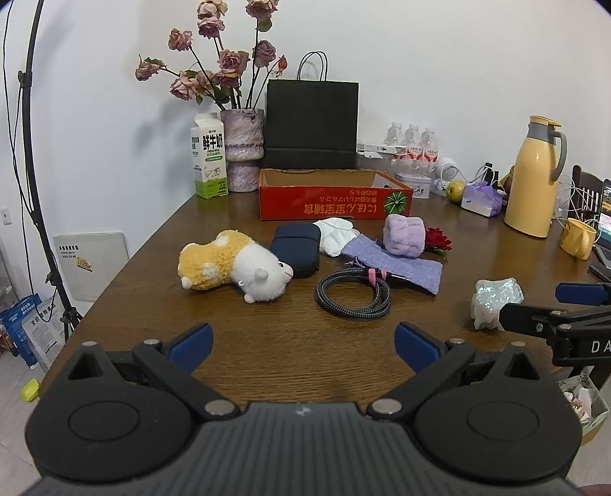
the spot at [480, 185] further than 53 centimetres from cam
True or false? true
What distance is the spot at [131, 372] from the camera at? No need to be exact. Spell it out. eight centimetres
How much extra depth does the spot at [436, 196] have over the spot at [311, 228]? No need to be exact. Spell it out. forty centimetres
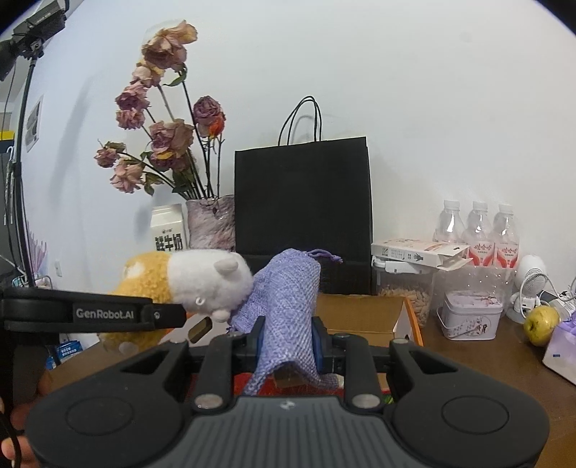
the spot at [120, 145] further than 30 centimetres from cam
True or false? true
What distance is the spot at [451, 105] from the camera at? No need to be exact. Spell it out. forty centimetres
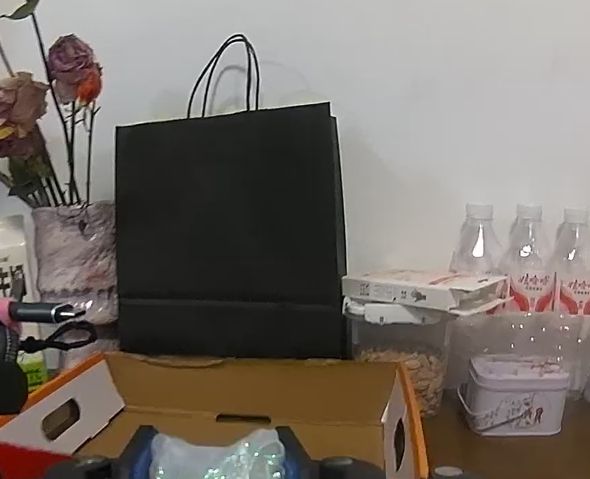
the spot at [327, 37] further than 90 centimetres from cam
True or false? false
What distance is the spot at [157, 327] from the camera at? No need to be exact. Spell it out. fifty-five centimetres
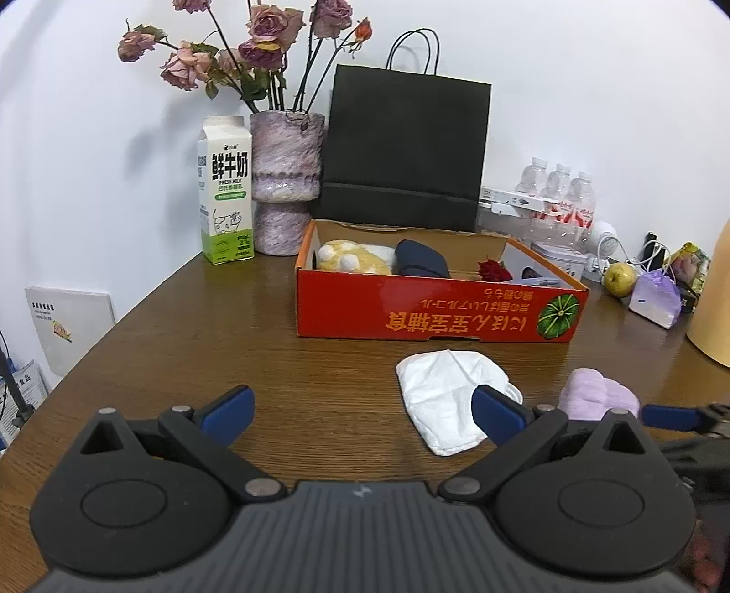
the spot at [113, 314] further than 130 centimetres from cam
True or false? false
What distance is the spot at [346, 27] from the camera at? No need to be exact. Spell it out. thirty-six centimetres
